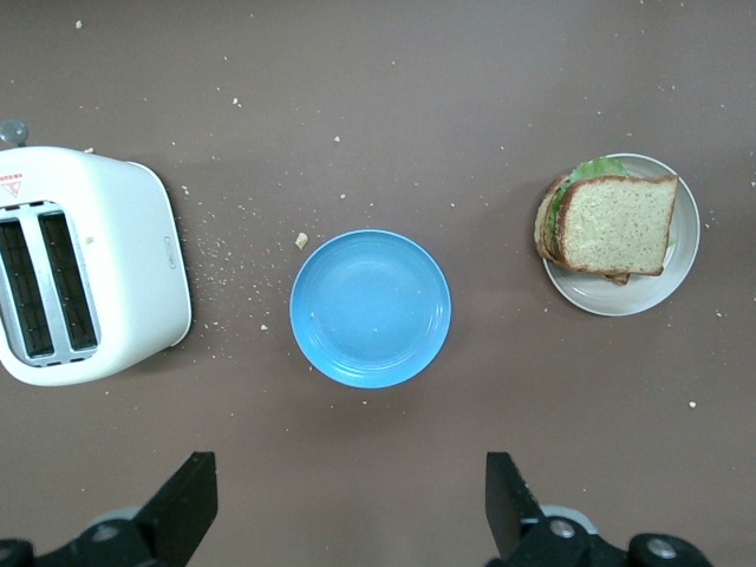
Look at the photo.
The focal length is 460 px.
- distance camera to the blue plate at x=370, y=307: 581 mm
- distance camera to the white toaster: 410 mm
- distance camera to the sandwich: 497 mm
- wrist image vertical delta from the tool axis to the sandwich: 105 mm up
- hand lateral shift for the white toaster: 260 mm left
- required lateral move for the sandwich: right
